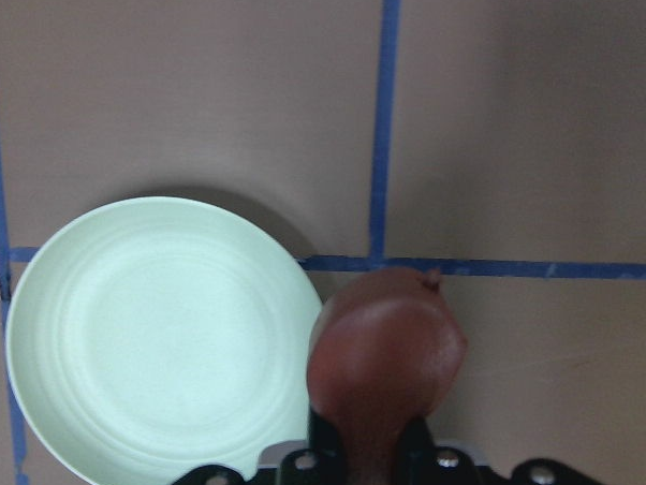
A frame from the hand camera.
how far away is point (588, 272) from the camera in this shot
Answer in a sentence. It's about 31.2 centimetres away.
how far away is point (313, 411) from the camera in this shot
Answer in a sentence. It's about 14.1 centimetres away.
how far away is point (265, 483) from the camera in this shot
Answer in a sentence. It's about 11.4 centimetres away.
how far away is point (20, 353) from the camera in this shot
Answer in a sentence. It's about 30.9 centimetres away.
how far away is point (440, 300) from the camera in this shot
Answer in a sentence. It's about 14.7 centimetres away.
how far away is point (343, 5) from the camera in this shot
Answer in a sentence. It's about 28.8 centimetres away.
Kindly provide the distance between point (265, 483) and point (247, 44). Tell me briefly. Somewhere around 25.0 centimetres.
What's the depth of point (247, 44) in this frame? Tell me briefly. Looks like 29.4 centimetres.
